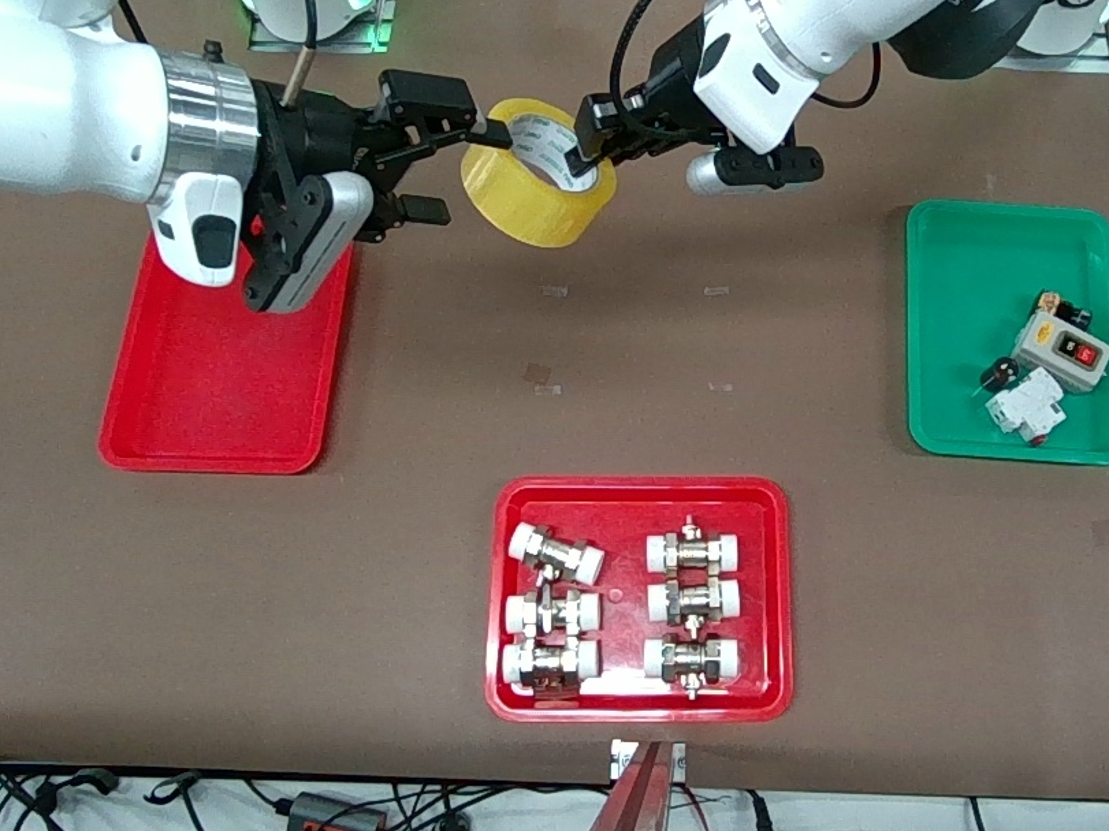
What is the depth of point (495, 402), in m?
1.102
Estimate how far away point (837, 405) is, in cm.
109.9
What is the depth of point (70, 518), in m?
1.052
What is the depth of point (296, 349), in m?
1.121
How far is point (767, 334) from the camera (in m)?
1.128
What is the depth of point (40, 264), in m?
1.164
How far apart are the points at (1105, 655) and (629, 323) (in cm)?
67.3
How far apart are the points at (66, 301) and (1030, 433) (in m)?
1.217
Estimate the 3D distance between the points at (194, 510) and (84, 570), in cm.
13.8
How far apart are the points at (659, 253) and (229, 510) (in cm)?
61.0
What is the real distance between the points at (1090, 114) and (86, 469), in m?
1.376
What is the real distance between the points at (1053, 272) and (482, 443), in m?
0.758
